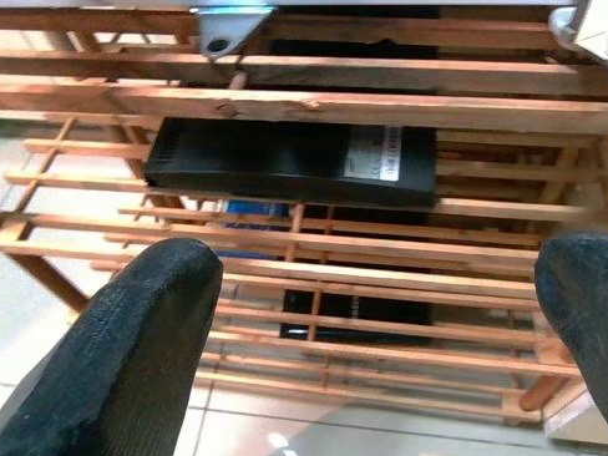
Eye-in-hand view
### How far is the surface at column 77, row 338 located from the wooden pallet at column 313, row 107? Give it in millimeters.
220

### I need to know if the wooden pallet at column 313, row 107 is closer than 600 millimetres to the camera. (yes/no)
Yes.

### Work out how far the surface at column 77, row 338 is from the camera's viewpoint. Give it in millimeters.
67

### From where this photo was taken, how far away is the surface at column 364, row 378? Give it in millimeters.
807

### The surface at column 345, row 414 is further than the surface at column 29, row 254 by how much? Give it in millimeters.
254

### How do the surface at column 584, row 34 and the surface at column 170, row 440 compare, which is closer to the camera?
surface at column 170, row 440

### what is distance of the surface at column 160, row 293 to the camera
Give it in millimeters.
77

### If you stretched a string from the surface at column 364, row 378 straight to the surface at column 584, row 34, how long would it be? Give it in millimeters.
673

